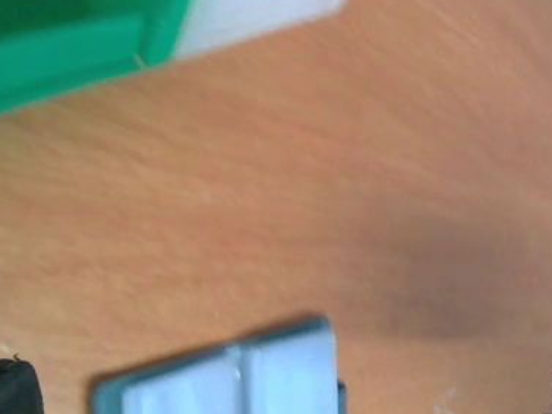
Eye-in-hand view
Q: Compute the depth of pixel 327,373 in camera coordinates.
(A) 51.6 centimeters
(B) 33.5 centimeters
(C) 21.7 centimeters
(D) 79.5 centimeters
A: (B)
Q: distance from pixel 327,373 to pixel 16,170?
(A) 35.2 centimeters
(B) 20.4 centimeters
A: (B)
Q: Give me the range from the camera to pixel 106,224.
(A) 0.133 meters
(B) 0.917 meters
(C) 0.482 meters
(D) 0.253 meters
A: (D)
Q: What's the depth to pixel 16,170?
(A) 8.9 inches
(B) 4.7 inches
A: (A)
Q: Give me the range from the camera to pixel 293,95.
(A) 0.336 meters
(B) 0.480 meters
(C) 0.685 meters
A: (A)
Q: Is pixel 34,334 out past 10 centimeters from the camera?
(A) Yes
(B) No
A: (A)
